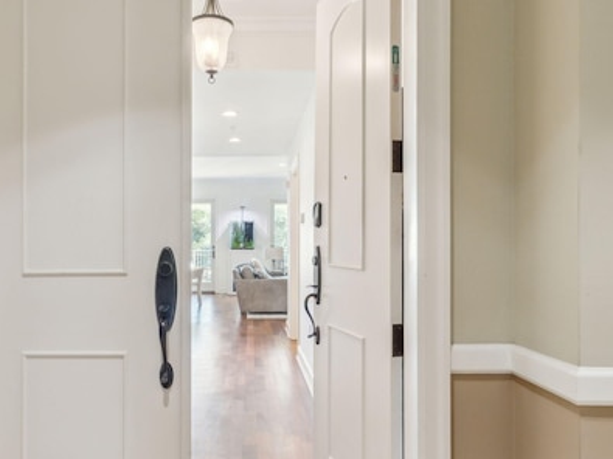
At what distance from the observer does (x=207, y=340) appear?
6.54m

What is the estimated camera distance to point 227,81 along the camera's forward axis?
4.61 metres

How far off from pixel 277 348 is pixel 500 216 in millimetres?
4817

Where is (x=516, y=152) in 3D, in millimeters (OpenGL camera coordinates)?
(627, 230, -1566)

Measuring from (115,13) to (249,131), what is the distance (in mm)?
5362

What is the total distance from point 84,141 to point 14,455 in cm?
104

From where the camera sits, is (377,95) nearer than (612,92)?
No

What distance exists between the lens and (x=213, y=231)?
12.8 meters

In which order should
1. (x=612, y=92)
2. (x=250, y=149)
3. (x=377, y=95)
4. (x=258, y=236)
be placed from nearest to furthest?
(x=612, y=92)
(x=377, y=95)
(x=250, y=149)
(x=258, y=236)

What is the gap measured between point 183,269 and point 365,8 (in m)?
1.23

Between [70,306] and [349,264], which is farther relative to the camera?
[349,264]

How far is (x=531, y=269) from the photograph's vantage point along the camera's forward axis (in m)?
1.48

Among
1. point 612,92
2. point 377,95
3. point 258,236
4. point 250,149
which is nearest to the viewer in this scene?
point 612,92

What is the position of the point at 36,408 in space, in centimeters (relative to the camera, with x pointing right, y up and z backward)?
(-87, -58, -152)

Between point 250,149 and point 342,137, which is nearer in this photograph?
point 342,137

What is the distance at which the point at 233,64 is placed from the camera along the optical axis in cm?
395

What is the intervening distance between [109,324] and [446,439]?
1105 mm

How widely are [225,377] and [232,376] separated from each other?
80mm

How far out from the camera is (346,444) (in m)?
2.07

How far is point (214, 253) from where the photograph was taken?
1282 cm

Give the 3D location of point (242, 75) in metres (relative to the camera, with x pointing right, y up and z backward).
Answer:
(-0.57, 1.36, -4.38)

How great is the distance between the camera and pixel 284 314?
888 cm

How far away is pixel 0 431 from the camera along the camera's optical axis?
151 cm
